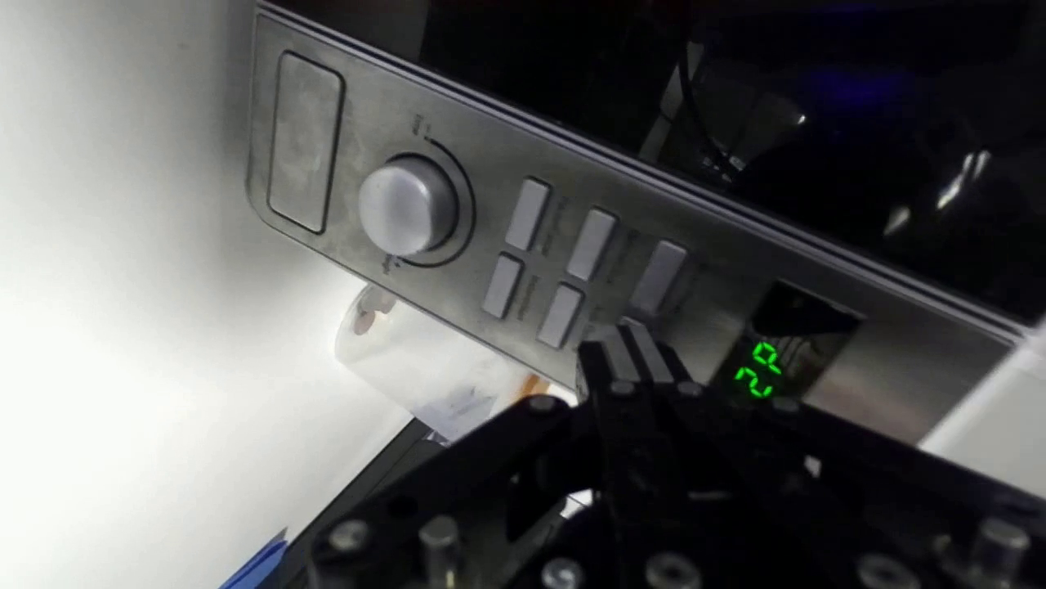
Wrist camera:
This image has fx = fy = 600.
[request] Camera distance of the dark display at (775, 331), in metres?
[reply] 0.172 m.
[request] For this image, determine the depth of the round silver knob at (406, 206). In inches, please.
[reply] 7.8 in.
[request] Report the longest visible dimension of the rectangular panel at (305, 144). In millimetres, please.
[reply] 64 mm.
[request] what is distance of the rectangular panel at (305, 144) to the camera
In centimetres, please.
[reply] 22.3 cm.
